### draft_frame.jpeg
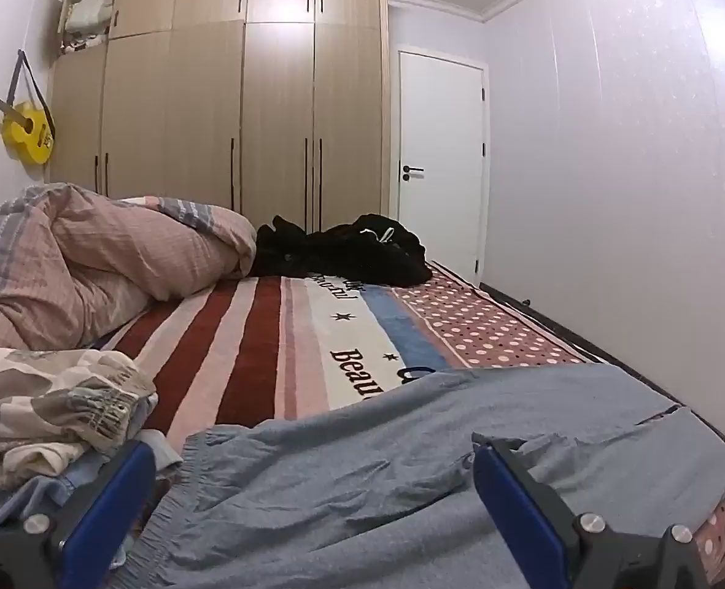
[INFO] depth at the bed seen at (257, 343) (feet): 2.2
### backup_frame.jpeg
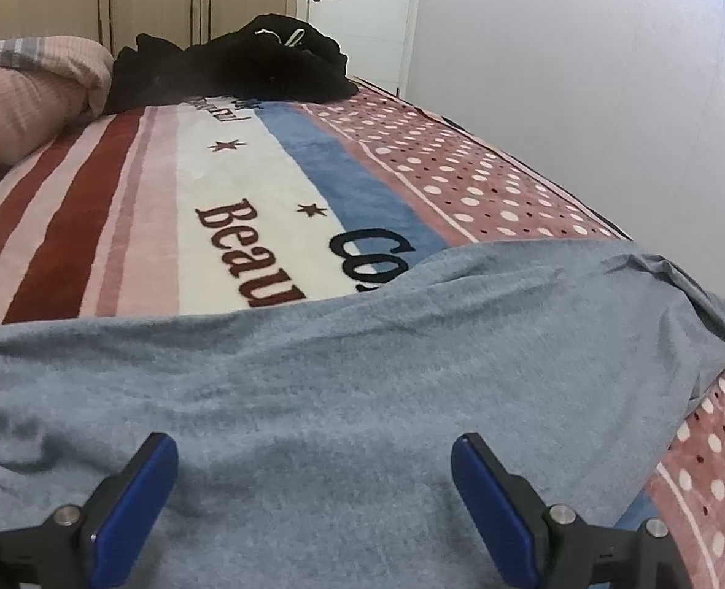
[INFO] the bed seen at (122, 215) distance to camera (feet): 1.0
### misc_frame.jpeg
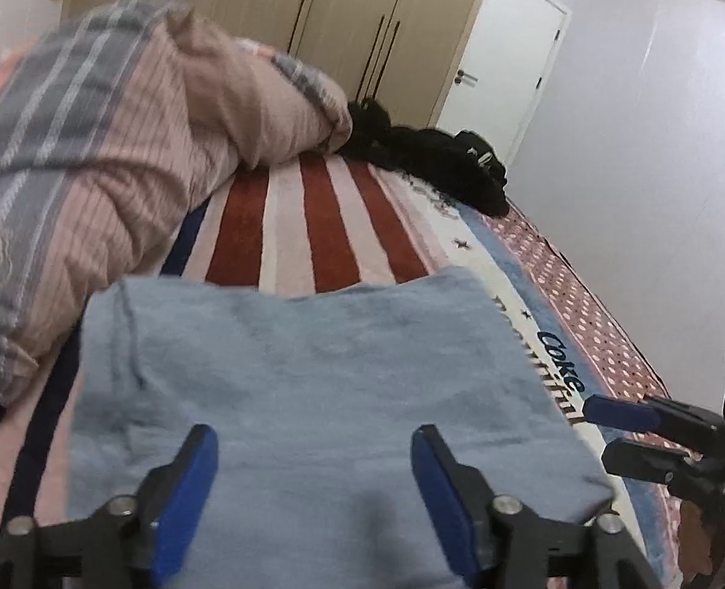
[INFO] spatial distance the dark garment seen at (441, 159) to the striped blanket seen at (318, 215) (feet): 1.7
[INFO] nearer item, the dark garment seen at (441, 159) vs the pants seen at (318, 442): pants
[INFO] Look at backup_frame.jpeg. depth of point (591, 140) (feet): 4.7
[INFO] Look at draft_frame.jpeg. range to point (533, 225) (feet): 8.2
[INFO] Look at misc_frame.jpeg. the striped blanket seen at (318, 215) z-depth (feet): 2.3
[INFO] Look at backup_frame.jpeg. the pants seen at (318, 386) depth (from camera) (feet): 0.5
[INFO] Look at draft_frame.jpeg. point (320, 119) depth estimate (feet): 6.6
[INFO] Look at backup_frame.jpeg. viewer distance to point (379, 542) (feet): 0.4
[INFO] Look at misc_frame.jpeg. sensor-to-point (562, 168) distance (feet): 7.9
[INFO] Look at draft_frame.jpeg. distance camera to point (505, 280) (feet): 9.4
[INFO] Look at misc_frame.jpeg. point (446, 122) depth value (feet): 8.5
